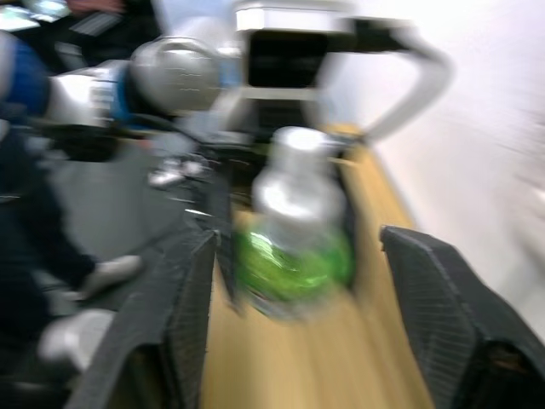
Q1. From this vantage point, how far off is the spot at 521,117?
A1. about 0.281 m

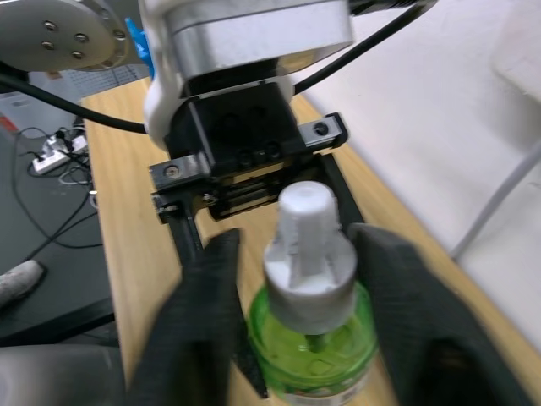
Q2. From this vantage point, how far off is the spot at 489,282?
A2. about 0.295 m

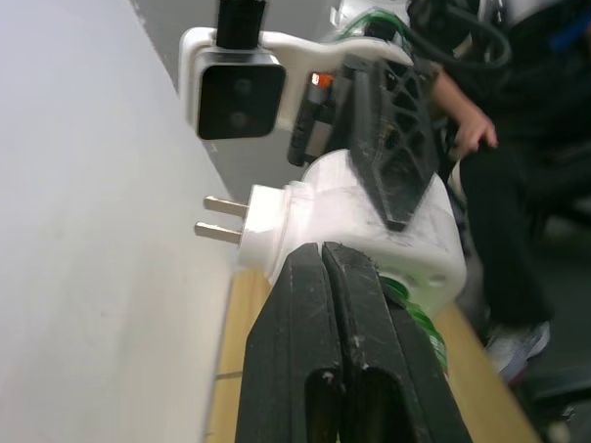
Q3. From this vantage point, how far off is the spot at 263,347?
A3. about 0.064 m

